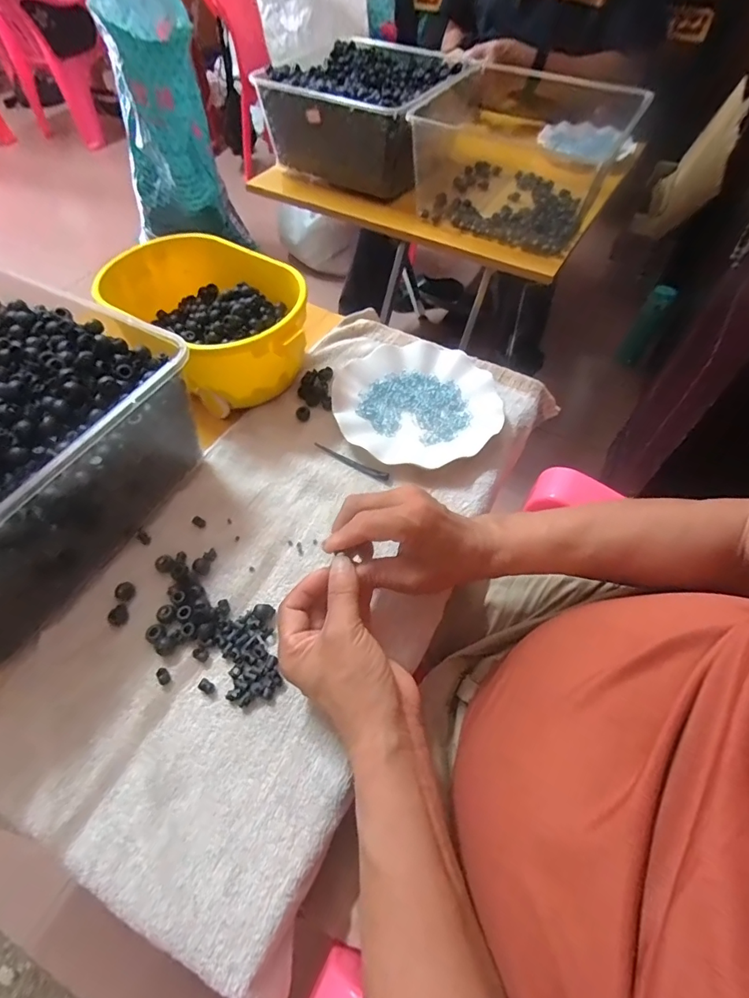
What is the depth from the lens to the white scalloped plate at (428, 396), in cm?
52.2
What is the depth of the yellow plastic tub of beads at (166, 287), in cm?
52.7
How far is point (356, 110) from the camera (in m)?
0.76
